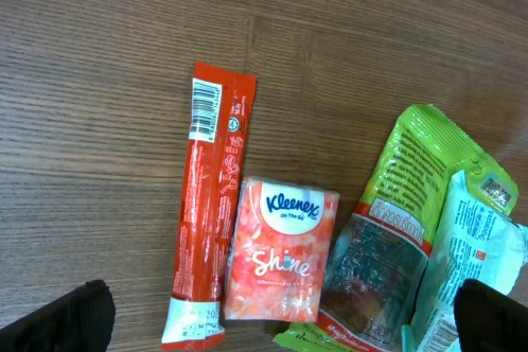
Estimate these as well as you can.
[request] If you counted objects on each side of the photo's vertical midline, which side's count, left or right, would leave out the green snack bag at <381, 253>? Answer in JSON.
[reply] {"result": "left"}
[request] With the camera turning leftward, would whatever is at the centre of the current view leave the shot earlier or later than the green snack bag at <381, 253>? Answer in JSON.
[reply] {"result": "later"}
